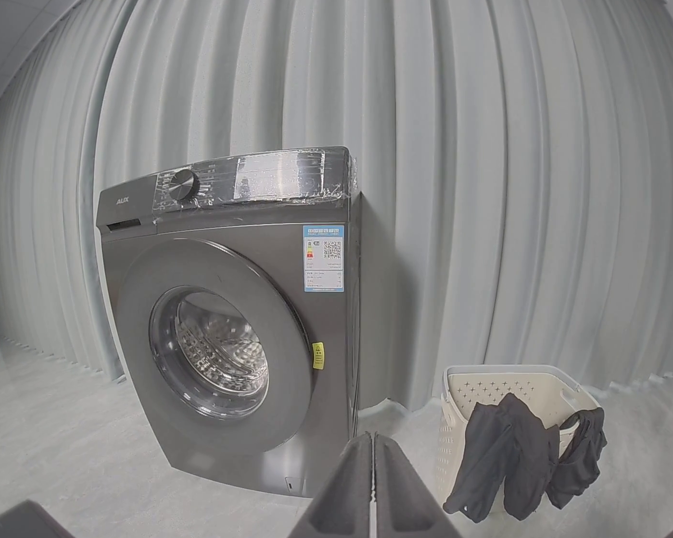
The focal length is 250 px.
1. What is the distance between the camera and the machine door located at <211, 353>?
~58.6 cm.
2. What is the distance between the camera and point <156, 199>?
~44.1 cm.
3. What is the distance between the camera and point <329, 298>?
~42.7 cm.
